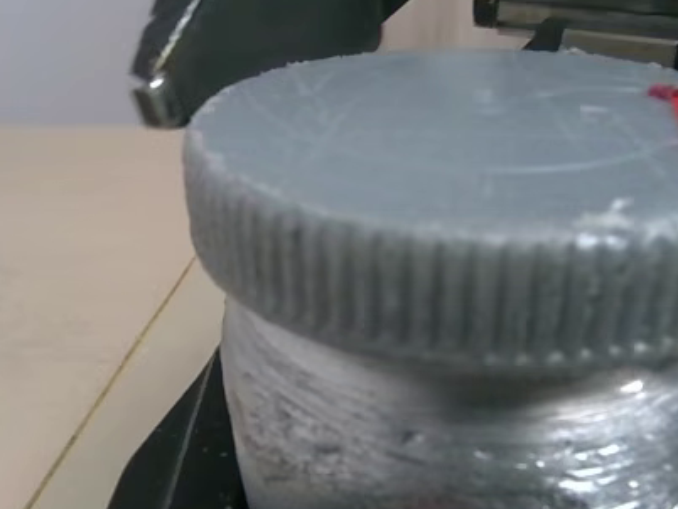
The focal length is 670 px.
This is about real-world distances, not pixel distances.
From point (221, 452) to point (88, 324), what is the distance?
331 millimetres

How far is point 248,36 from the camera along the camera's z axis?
0.072 m

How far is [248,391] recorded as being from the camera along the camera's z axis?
58 mm

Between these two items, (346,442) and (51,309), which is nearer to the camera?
(346,442)

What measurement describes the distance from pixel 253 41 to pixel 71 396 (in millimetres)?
289

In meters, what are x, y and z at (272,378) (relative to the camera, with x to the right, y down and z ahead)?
(-0.006, 0.010, 0.055)

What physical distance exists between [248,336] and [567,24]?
0.078 m

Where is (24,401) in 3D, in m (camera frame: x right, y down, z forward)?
(-0.150, 0.071, 0.319)

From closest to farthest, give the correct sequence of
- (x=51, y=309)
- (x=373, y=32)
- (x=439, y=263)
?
1. (x=439, y=263)
2. (x=373, y=32)
3. (x=51, y=309)

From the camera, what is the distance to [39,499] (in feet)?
0.880

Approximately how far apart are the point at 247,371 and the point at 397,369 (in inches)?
0.56

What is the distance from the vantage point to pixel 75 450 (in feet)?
0.949

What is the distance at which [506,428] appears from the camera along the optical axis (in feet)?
0.166

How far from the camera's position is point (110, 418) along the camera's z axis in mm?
305

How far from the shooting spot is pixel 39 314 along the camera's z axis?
0.382 meters

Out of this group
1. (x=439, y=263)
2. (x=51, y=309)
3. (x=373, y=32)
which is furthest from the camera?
(x=51, y=309)

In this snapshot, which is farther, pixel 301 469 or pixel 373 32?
pixel 373 32

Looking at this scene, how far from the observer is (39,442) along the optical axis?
0.296m

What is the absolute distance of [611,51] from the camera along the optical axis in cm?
10.7

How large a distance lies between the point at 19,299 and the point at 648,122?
405mm

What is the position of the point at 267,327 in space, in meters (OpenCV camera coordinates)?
(-0.006, 0.006, 0.055)

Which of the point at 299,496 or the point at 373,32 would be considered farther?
the point at 373,32

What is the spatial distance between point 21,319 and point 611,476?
15.14 inches
